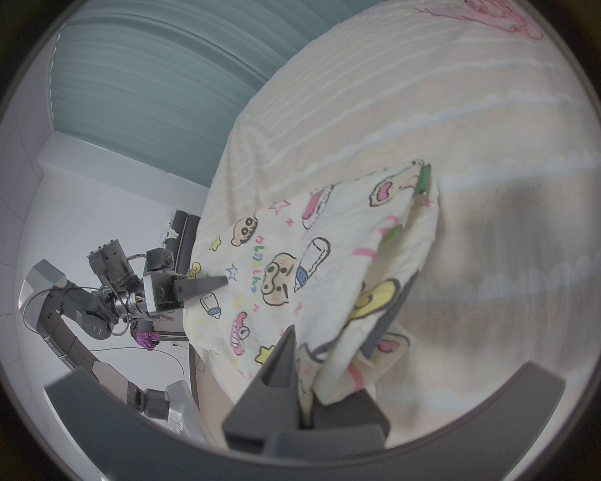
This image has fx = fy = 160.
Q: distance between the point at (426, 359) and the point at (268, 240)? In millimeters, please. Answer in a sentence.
It comes to 191 mm.
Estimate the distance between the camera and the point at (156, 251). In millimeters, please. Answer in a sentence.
The camera is 187 mm from the point at (156, 251).
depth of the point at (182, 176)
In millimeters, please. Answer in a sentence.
It's 1800 mm away.
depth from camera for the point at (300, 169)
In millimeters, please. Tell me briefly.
Roughly 229 mm.
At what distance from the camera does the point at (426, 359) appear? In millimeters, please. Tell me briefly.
Roughly 67 mm.
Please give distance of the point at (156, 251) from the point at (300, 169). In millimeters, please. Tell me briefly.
Around 244 mm.
